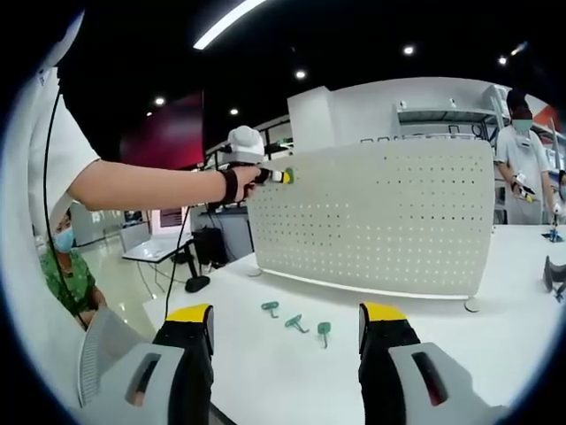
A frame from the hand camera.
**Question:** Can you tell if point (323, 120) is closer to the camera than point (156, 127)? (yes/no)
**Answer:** no

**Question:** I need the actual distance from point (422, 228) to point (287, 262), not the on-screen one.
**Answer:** 0.402 m

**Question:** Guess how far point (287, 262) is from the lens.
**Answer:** 0.581 m

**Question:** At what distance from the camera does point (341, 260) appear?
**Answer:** 0.467 m

